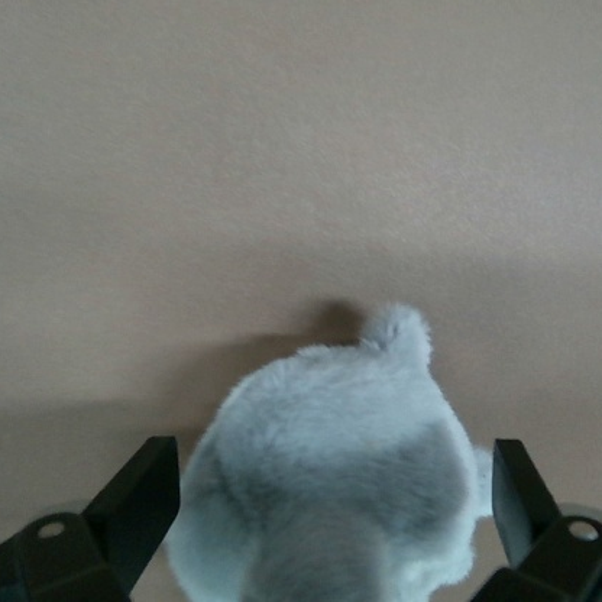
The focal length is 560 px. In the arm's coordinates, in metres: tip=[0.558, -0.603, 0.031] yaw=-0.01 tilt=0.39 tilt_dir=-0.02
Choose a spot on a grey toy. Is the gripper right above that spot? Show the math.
Grey toy: at (330, 414)
Going straight down, the gripper lands at: (335, 473)
Error right in the image ≈ -0.005 m
Error up in the image ≈ 0.022 m
Image right, in the arm's axes = (cos(yaw), sin(yaw)) = (cos(-0.01), sin(-0.01)) = (1.000, -0.010)
Image up, in the arm's axes = (-sin(yaw), cos(yaw)) = (0.010, 1.000)
Move = error right * image right + error up * image up = -0.005 * (1.000, -0.010) + 0.022 * (0.010, 1.000) = (-0.005, 0.022) m
Goal = tip + move = (0.558, -0.603) + (-0.005, 0.022) = (0.553, -0.581) m
Distance to move = sqrt((-0.005)^2 + 0.022^2) = 0.023 m
Lined up (within 0.02 m)? 0.023 >= 0.02, so no
